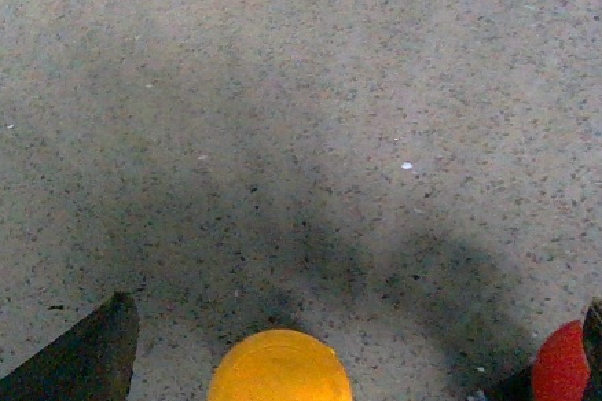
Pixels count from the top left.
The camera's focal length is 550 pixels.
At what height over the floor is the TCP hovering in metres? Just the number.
0.118

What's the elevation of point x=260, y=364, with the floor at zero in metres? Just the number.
0.073

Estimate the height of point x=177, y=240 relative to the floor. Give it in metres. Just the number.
0.000

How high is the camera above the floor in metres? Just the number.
0.216

